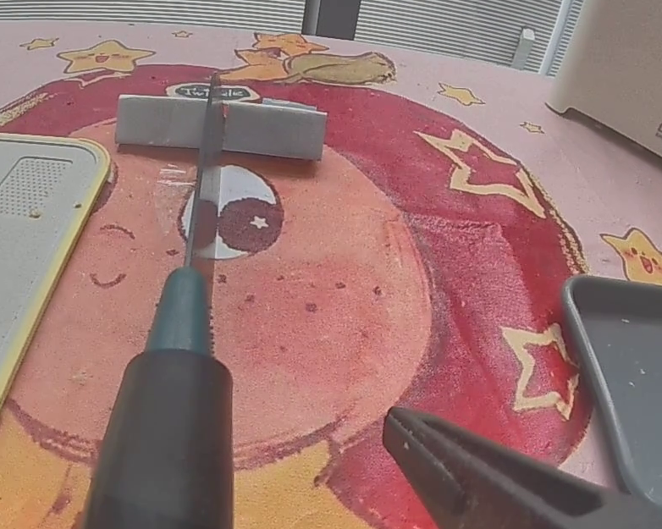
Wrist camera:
Which sits further from the lens, point (489, 99) or point (19, 493)?
Answer:
point (489, 99)
Would point (151, 68) be farther from the viewpoint than point (57, 346)? Return a boolean.
Answer:
true
From the camera, how far is point (113, 199)? Answer in meters.
Answer:
0.187 m
From the viewpoint of this shot, is point (349, 336) under 0.2 m away? Return a boolean.
Answer:
true
